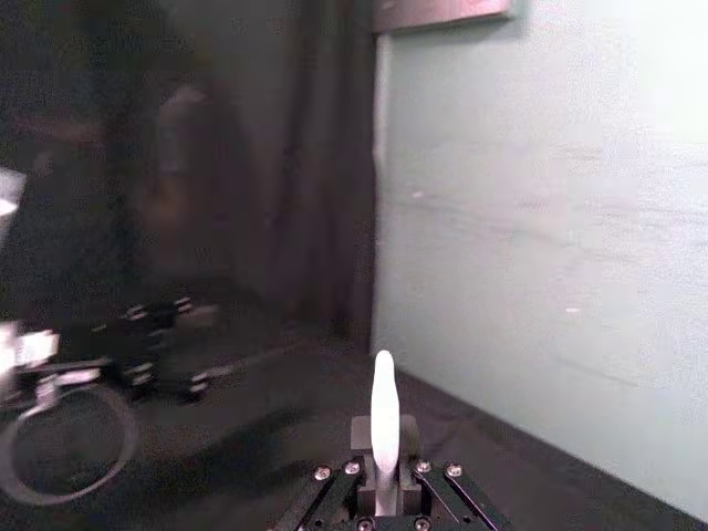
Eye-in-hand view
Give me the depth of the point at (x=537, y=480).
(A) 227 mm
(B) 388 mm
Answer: (B) 388 mm
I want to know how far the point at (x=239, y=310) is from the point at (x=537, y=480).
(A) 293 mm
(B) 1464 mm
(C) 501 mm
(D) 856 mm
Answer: (C) 501 mm
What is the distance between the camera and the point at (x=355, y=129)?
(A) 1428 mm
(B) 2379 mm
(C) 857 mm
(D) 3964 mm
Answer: (C) 857 mm
